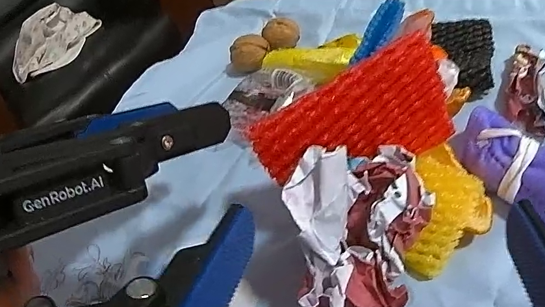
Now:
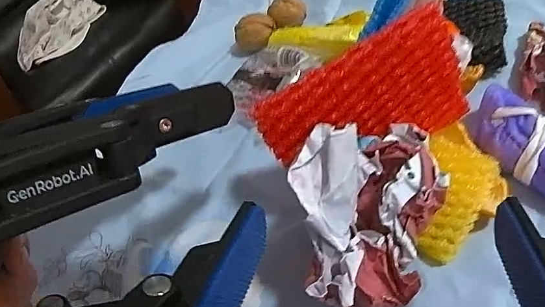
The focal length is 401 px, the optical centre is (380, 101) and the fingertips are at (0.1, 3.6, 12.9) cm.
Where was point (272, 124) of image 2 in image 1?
[267, 145]
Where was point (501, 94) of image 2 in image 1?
[486, 116]
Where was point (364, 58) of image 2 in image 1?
[354, 83]
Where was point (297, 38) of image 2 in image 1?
[291, 60]
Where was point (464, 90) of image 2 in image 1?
[450, 113]
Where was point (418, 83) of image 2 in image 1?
[405, 107]
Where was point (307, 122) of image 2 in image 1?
[300, 143]
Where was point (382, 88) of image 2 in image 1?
[371, 112]
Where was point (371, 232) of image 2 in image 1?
[360, 248]
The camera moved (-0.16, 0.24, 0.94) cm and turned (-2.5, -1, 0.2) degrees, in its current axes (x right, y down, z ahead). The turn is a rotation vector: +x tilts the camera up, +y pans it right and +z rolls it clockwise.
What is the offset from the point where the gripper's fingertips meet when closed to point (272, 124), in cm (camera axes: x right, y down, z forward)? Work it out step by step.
Same point in image 1: (267, 145)
Lens distortion: small
Without the rotation = (267, 145) rotated by (2.5, 1, -0.2) degrees = (275, 128)
Parallax in y = 128 - 124 = 4 px, too small to triangulate
Depth by eye ≈ 16.8 cm
Right of the camera = (x - centre x) × depth / focal length = (272 - 380) × 16.8 / 401 = -4.5 cm
Down from the camera = (y - centre y) × depth / focal length = (124 - 101) × 16.8 / 401 = 1.0 cm
From the fingertips = (right, down, depth) - fingertips = (-4.5, 1.0, 16.8) - (0.1, 3.6, 12.9) = (-4.6, -2.6, 3.9) cm
Would the fingertips close on that exact spot? no
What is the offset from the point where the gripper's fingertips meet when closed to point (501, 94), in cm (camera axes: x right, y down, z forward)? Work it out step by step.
Same point in image 1: (486, 116)
Lens distortion: small
Without the rotation = (486, 116) rotated by (2.5, 1, -0.2) degrees = (493, 98)
Parallax in x = 493 - 501 = -8 px, too small to triangulate
Depth by eye ≈ 21.4 cm
Right of the camera ≈ 6.7 cm
Down from the camera ≈ -0.4 cm
From the fingertips = (right, down, depth) - fingertips = (6.7, -0.4, 21.4) - (0.1, 3.6, 12.9) = (6.6, -4.0, 8.5) cm
Would the fingertips close on that exact spot? no
